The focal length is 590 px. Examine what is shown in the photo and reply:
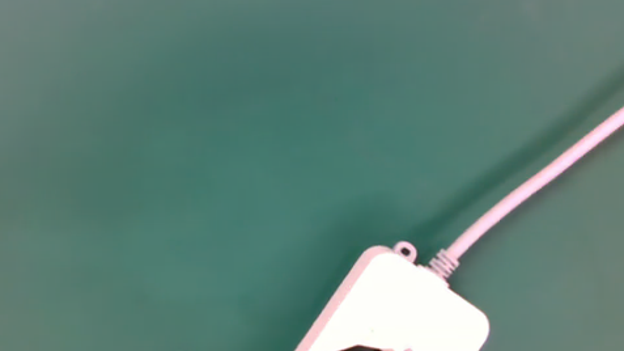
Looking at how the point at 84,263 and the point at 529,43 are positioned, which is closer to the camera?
the point at 84,263

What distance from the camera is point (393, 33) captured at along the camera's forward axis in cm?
32.8

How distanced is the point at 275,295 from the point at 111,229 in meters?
0.095

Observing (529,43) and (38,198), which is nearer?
(38,198)

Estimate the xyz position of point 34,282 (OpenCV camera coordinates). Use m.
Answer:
(-0.148, 0.057, 0.305)

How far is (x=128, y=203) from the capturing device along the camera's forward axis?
31.1 centimetres

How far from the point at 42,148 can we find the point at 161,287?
9.7 cm

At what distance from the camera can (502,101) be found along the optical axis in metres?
0.335

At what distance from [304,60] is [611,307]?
0.221 meters

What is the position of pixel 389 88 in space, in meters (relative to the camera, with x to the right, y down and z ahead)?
(0.042, -0.047, 0.328)

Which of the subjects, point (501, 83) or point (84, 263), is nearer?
point (84, 263)

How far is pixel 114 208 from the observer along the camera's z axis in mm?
310

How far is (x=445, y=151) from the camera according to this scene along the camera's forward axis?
0.331m

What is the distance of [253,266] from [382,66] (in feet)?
0.426

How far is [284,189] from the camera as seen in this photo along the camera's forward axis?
0.321 m

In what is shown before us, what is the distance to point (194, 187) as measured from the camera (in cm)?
31.5

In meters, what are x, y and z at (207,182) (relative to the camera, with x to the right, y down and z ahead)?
(-0.056, 0.004, 0.316)

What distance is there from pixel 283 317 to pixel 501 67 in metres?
0.182

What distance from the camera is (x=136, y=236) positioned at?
0.311 m

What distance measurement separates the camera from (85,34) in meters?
0.309

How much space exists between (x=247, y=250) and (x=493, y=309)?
0.141 metres
